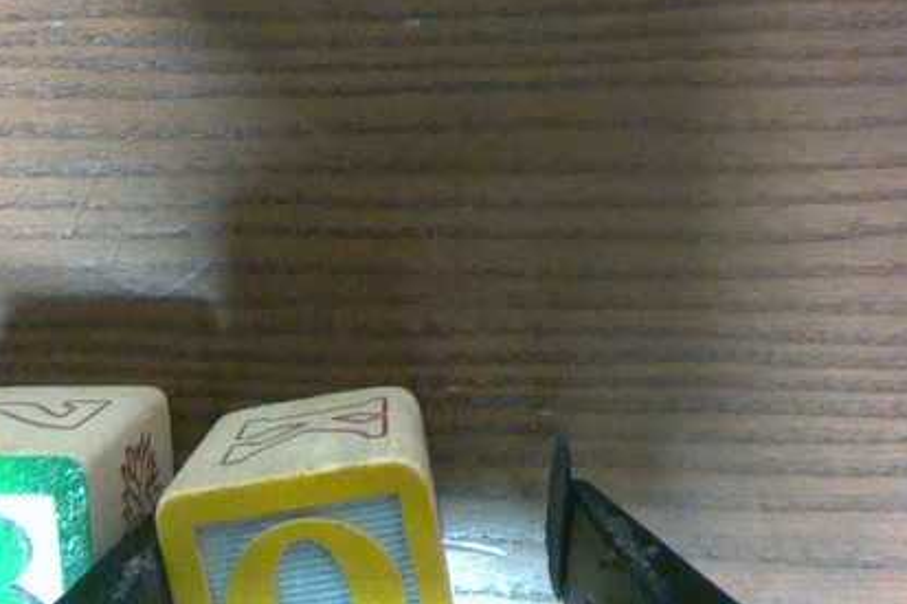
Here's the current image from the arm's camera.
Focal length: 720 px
1. wrist camera vertical offset from the gripper axis to the cube at (295, 510)
(Unit: centimeters)
up 2.1
2. Need the left-right offset of the cube at (295, 510) wrt the fingertips. (Unit: centimeters)
left 0.6
